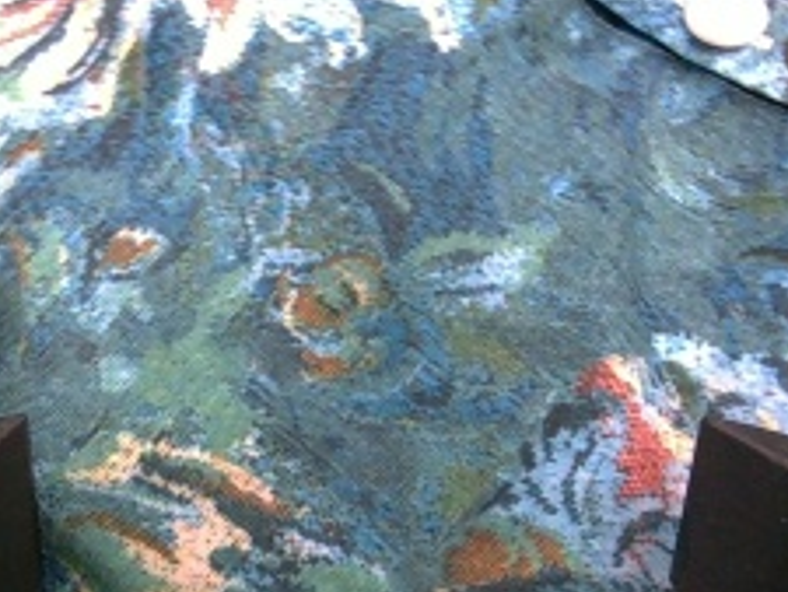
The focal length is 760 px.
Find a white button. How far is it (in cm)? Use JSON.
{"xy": [737, 29], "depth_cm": 16.5}
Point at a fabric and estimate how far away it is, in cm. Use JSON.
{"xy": [408, 239], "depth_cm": 14.6}
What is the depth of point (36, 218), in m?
0.15
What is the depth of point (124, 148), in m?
0.15
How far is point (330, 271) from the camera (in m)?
0.14
